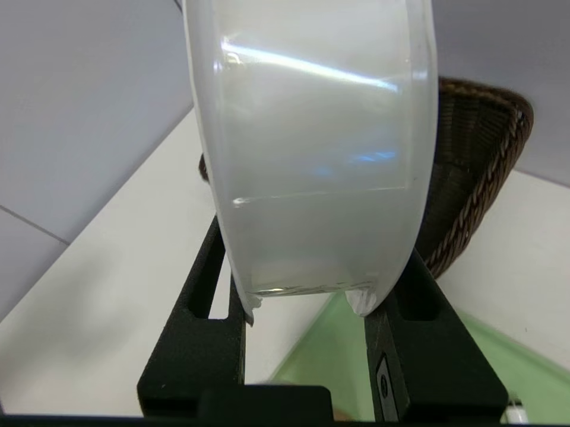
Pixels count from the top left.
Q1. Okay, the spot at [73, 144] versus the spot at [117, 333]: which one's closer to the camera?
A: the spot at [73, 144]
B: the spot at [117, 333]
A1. B: the spot at [117, 333]

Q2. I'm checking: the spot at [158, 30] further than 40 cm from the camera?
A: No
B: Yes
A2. B: Yes

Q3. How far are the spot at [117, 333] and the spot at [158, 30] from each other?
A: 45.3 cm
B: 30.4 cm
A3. A: 45.3 cm

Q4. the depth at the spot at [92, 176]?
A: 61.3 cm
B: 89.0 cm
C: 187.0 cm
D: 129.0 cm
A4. A: 61.3 cm

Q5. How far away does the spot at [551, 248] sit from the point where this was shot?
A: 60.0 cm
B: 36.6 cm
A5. B: 36.6 cm

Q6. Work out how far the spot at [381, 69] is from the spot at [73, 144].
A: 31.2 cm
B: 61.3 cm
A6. B: 61.3 cm

